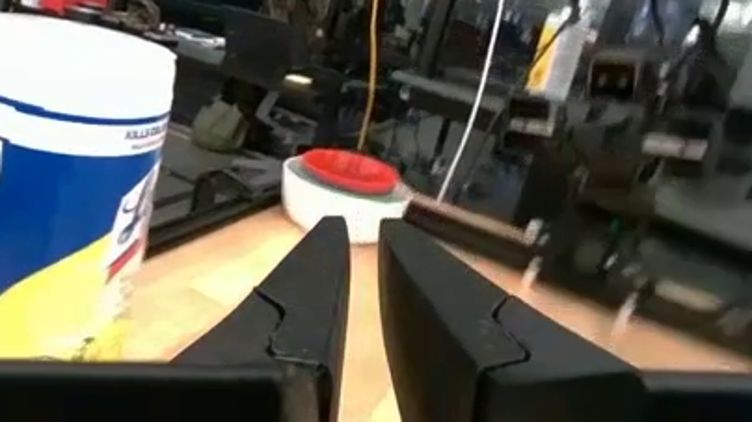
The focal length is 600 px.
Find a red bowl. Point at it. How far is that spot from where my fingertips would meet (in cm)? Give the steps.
Where the fingertips would meet: pixel (359, 243), depth ≈ 11.0 cm
Red bowl: pixel (354, 171), depth ≈ 75.0 cm
Ahead = object depth - fingertip depth = 75.0 - 11.0 = 64.0 cm
Right of the fingertips ≈ 5.4 cm
Down from the fingertips ≈ 2.3 cm
Total distance = sqrt(ahead^2 + right^2 + down^2) = sqrt(64.0^2 + 5.4^2 + 2.3^2) = 64.3 cm
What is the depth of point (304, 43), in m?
2.562
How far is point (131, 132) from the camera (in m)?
0.303
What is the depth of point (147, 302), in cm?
48.0
